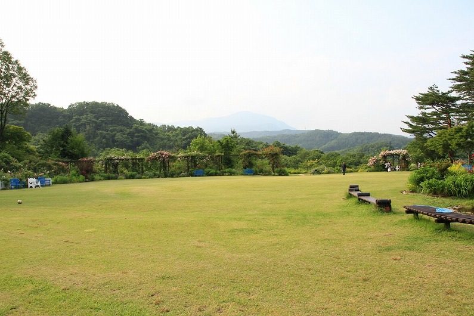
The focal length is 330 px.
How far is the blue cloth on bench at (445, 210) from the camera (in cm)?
618.8
